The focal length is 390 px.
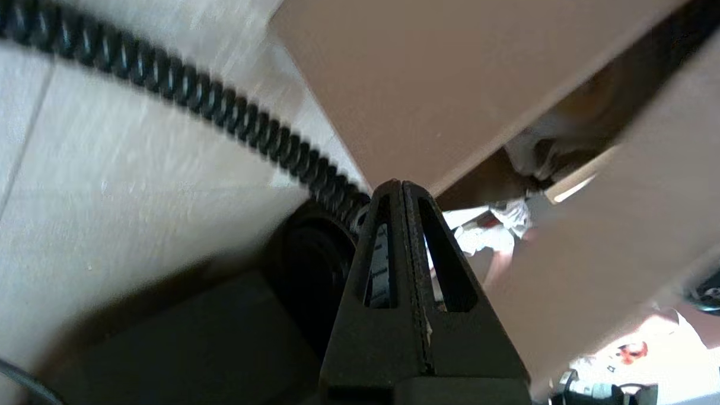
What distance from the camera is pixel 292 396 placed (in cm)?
32.5

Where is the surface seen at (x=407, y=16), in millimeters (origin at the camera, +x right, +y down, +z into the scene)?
(18, -71, 148)

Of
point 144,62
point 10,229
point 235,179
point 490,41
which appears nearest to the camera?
point 490,41

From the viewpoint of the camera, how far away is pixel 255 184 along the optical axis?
345 millimetres

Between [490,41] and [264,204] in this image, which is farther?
[264,204]

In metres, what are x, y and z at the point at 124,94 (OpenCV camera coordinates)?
(-0.118, -0.054, 0.195)

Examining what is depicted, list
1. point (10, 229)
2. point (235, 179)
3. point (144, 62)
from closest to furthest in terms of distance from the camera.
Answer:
point (144, 62)
point (10, 229)
point (235, 179)

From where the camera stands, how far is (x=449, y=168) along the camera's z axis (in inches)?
5.51

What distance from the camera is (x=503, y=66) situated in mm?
127

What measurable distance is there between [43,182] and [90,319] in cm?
22.4

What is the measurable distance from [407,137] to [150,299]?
375mm

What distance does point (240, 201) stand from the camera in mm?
355

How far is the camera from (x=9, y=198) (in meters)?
0.212

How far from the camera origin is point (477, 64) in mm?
131

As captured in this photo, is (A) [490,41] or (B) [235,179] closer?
(A) [490,41]

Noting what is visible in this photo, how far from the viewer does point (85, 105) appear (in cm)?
18.8

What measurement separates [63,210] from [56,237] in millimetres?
33

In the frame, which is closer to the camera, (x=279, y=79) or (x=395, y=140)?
(x=395, y=140)

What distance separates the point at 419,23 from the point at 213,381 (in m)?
0.323

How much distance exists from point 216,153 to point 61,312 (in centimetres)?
21.7

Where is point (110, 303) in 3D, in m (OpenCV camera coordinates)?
(-0.242, 0.098, 0.373)

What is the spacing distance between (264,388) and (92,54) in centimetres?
28.5

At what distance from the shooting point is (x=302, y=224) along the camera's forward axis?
40.4 cm
